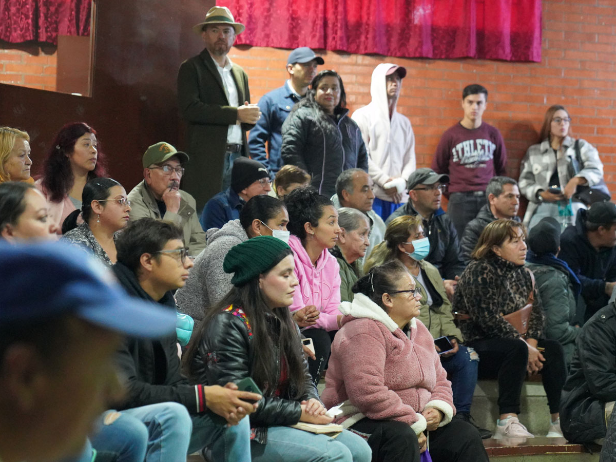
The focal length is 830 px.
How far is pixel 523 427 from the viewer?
4.71 metres

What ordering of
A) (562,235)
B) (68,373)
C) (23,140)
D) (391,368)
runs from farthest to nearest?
1. (562,235)
2. (23,140)
3. (391,368)
4. (68,373)

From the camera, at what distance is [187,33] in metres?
6.81

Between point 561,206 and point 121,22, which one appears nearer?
point 121,22

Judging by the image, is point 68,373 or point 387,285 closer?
point 68,373

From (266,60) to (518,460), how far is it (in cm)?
483

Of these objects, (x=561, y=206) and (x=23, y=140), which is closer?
(x=23, y=140)

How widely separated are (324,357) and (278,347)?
3.50ft

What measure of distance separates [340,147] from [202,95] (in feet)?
3.68

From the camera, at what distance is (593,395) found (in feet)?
14.7

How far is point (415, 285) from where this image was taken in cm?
402

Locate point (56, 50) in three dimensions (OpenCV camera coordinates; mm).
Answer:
(-1776, -1279, 5878)

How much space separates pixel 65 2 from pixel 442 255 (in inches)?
126

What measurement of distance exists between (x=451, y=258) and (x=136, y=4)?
10.2 ft

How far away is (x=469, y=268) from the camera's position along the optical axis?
16.6 ft

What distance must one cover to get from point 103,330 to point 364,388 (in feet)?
9.86

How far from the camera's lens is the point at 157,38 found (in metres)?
6.60

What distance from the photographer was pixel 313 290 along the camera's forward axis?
451 centimetres

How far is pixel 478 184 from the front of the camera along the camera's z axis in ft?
24.9

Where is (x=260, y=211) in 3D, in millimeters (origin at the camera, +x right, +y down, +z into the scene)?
(-257, -106, 4442)

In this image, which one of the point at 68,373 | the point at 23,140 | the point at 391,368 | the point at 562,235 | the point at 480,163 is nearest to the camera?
the point at 68,373

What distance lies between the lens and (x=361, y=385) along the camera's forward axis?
3604 millimetres

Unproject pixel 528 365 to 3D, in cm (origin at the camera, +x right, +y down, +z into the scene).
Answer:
(131, 80, 489)
